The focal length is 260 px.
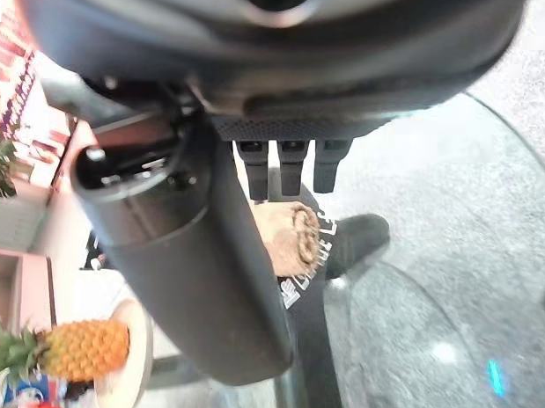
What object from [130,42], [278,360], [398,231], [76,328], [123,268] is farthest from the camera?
[398,231]

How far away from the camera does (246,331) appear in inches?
3.33

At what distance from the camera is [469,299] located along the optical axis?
1.464ft

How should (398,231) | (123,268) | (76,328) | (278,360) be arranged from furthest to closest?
(398,231)
(76,328)
(278,360)
(123,268)

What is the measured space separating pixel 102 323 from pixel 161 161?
525 millimetres

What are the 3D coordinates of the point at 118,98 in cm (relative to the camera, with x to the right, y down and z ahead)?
(-3.1, -2.1, 5.4)

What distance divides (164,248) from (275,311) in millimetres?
53

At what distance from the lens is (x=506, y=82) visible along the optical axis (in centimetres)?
52.4

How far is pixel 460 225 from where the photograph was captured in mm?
485

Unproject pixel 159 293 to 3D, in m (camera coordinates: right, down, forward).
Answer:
(-0.030, 0.023, 0.068)

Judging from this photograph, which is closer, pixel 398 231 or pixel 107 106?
pixel 107 106

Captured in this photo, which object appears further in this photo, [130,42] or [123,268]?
[123,268]

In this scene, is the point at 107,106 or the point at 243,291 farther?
the point at 243,291

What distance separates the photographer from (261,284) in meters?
0.085

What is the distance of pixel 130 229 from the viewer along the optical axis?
0.057m

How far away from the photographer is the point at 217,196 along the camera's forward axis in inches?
2.49

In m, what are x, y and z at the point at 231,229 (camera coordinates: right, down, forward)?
(-0.011, 0.007, 0.070)

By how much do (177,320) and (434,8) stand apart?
0.288 feet

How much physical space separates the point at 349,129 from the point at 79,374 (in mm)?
532

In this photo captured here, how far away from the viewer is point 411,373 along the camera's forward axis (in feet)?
1.544

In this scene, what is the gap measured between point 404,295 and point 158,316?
1.761 ft

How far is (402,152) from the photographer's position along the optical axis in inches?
23.50

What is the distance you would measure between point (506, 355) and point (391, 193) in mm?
328
